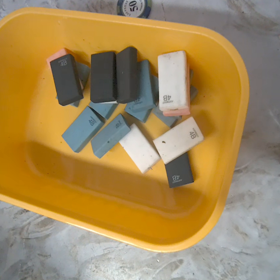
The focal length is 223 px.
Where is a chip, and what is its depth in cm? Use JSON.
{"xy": [134, 3], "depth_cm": 24.7}
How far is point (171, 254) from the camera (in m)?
0.233
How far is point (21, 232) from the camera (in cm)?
27.1
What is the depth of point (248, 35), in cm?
22.3
